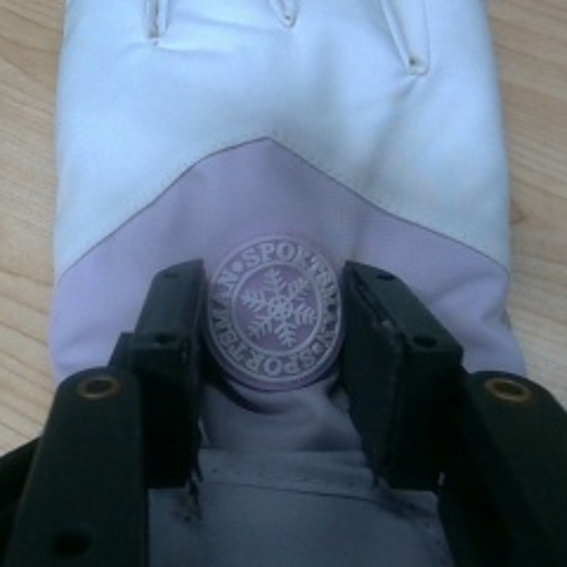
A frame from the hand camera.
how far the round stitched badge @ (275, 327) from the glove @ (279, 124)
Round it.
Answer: 5 cm
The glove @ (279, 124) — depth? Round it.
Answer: 11 cm
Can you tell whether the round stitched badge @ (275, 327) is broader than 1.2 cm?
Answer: Yes
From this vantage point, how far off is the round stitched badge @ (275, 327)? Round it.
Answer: 10 cm
